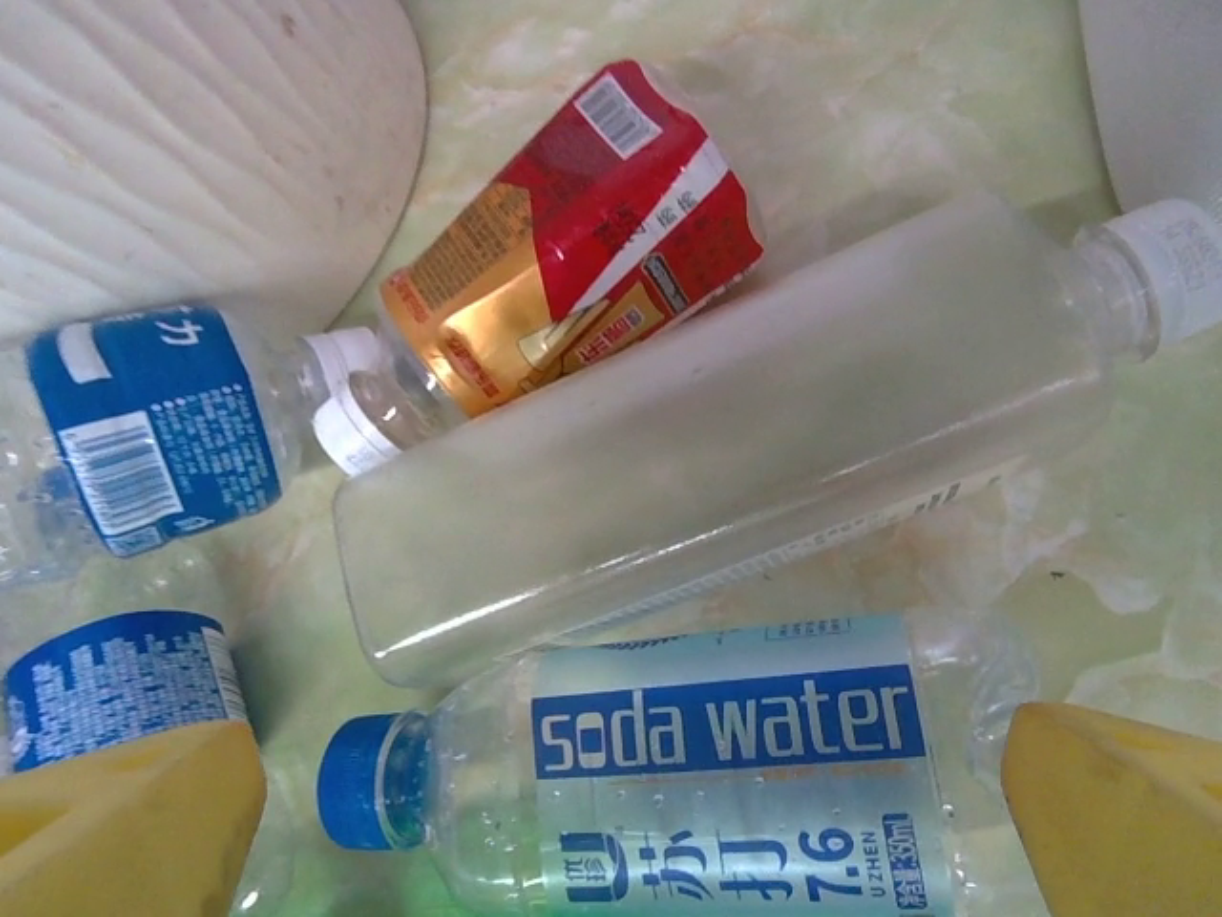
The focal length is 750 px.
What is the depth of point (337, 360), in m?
0.23
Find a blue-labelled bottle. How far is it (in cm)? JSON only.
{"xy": [155, 428], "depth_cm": 18.6}
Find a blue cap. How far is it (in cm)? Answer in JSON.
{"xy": [371, 772], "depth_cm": 17.6}
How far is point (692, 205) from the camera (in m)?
0.18
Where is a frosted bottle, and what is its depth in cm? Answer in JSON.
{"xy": [936, 358], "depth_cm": 14.9}
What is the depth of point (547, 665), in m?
0.16
